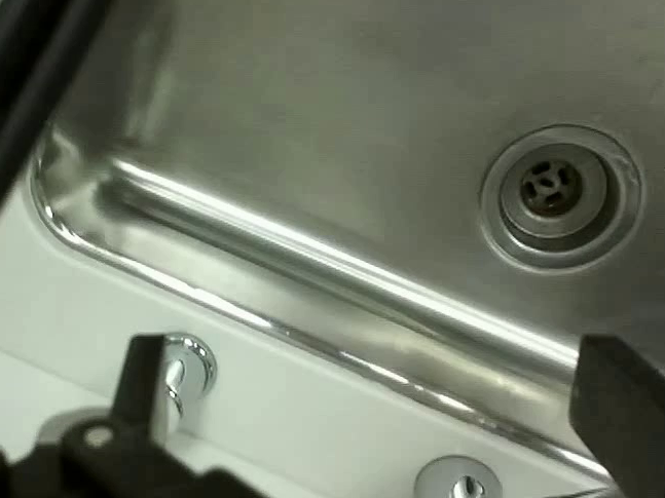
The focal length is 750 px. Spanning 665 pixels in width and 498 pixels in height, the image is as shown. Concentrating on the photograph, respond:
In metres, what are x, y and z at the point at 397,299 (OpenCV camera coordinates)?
(0.050, 0.040, 0.614)

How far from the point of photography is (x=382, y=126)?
611 millimetres

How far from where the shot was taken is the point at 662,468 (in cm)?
13.6

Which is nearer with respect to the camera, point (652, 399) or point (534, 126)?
point (652, 399)

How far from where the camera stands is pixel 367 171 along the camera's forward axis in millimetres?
621

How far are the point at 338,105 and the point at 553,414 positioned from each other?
0.286m

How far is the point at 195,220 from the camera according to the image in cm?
61.1

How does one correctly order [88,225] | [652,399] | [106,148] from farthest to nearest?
[106,148]
[88,225]
[652,399]

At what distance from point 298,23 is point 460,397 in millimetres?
305

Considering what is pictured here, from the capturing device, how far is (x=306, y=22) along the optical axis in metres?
0.589

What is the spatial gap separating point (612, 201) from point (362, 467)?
28.3 cm

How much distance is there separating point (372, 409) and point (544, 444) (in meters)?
0.118

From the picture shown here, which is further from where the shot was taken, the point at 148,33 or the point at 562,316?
the point at 562,316

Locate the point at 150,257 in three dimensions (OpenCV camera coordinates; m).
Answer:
(-0.136, 0.006, 0.552)

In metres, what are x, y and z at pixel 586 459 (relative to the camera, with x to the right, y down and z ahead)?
(0.169, 0.143, 0.534)

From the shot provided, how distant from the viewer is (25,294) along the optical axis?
530 millimetres

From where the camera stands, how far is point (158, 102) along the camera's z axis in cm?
60.9

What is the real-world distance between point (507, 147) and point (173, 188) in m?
0.266

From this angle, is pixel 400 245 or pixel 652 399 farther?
pixel 400 245

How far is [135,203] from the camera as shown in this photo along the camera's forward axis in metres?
0.602

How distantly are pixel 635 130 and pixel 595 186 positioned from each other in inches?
1.94

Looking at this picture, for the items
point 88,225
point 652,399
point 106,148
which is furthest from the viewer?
point 106,148

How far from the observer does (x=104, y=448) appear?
0.353 feet
